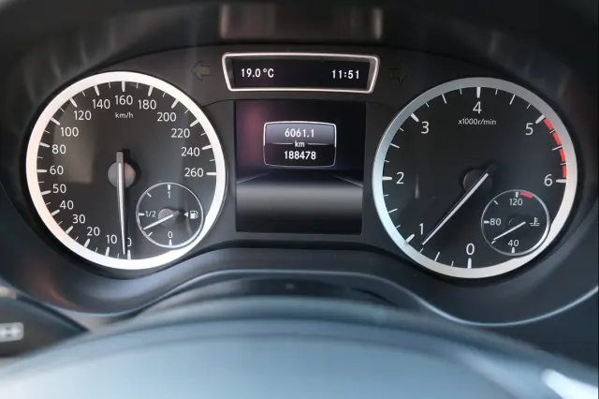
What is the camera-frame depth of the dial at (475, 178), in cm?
38.1
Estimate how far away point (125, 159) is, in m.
0.38
